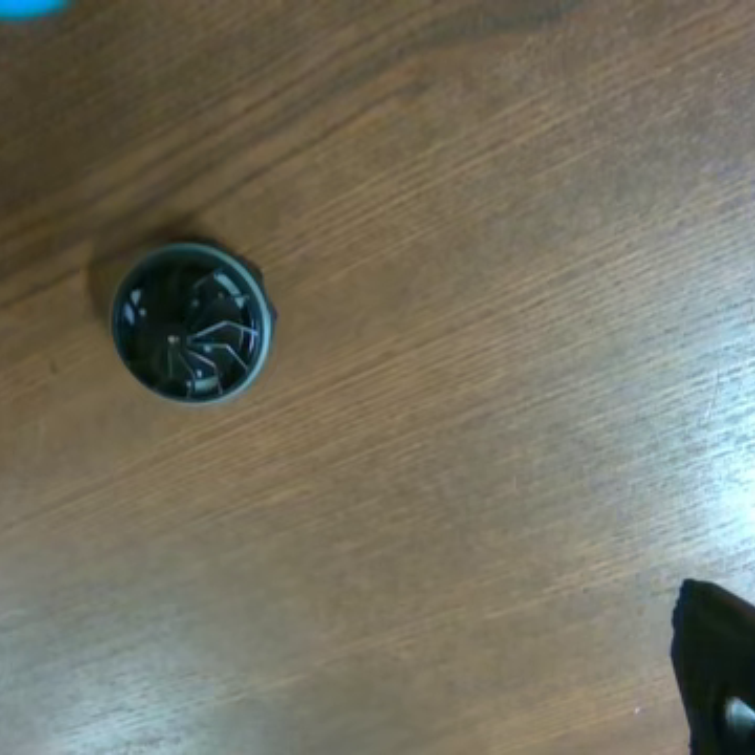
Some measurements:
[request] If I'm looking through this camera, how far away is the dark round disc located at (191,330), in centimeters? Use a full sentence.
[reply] From the viewpoint of this photo, the dark round disc located at (191,330) is 21.6 cm away.
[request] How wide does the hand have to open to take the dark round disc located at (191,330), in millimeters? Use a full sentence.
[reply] Measured across, the dark round disc located at (191,330) comes to 52 mm.
